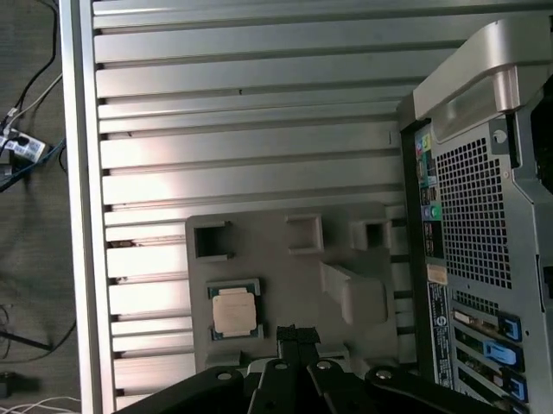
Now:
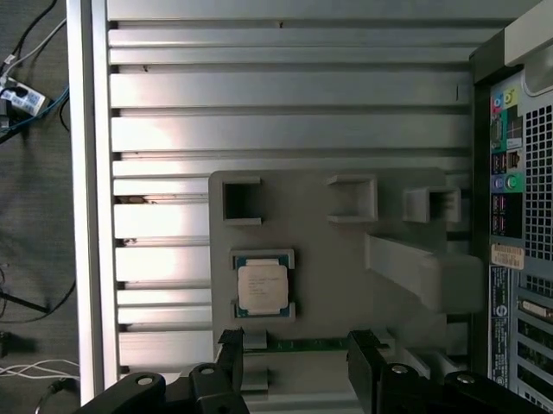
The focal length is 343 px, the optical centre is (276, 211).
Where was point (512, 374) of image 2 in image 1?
[455, 376]
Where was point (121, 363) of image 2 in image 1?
[116, 387]
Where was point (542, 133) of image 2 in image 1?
[447, 173]
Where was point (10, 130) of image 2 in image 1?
[13, 177]
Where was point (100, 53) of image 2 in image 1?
[92, 124]
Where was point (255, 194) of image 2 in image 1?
[225, 234]
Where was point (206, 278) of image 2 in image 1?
[187, 307]
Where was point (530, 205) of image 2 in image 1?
[446, 231]
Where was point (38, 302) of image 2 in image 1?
[41, 340]
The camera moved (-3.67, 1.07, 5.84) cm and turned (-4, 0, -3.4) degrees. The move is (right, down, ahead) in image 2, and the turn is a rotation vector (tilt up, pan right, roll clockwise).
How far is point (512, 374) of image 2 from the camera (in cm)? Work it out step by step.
In image 1: (455, 376)
Lens distortion: small
With the camera's turn undone = (455, 376) rotated by (4, 0, 3.4) degrees = (440, 357)
Disparity in x = 440 − 512 = -72 px
Pixels from centre = 440 − 276 = 164 px
Depth = (focal length × move right − pixels from centre × move ahead) / disparity = (343 × (-3.67) − 164 × 5.84) / (-72) = (-1258.81 − 957.76) / (-72) = -2216.57 / (-72) = 30.8 cm
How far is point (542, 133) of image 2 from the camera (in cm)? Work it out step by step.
In image 1: (447, 173)
Lens distortion: small
With the camera's turn undone = (447, 173) rotated by (4, 0, 3.4) degrees = (451, 159)
Disparity in x = 451 − 542 = -91 px
Pixels from centre = 451 − 276 = 175 px
Depth = (focal length × move right − pixels from centre × move ahead) / disparity = (343 × (-3.67) − 175 × 5.84) / (-91) = (-1258.81 − 1022) / (-91) = -2280.81 / (-91) = 25.1 cm
